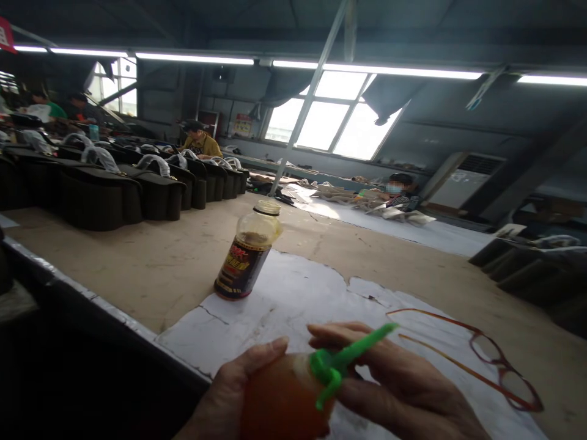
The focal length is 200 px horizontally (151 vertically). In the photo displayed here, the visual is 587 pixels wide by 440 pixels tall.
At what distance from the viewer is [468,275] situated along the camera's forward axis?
2.518 feet

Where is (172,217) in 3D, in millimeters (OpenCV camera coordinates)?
(-367, -10, 540)

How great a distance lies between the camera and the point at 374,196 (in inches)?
73.76

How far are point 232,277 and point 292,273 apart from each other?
18.5 centimetres

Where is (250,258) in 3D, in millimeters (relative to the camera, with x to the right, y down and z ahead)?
(-64, 77, 287)

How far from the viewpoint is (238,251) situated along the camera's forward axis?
286 mm

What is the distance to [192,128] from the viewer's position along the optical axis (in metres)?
1.938

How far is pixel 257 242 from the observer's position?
277mm

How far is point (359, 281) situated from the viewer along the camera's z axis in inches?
20.15

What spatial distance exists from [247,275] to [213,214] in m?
0.454

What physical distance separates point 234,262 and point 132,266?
0.213 m

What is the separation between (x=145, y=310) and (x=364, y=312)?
378 millimetres

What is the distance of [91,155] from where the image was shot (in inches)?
16.17

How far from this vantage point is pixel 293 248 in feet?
1.968

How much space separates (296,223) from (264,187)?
0.459m

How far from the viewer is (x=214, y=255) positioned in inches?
16.97

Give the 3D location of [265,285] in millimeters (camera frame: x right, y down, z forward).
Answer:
(-56, 173, 382)

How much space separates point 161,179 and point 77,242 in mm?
271
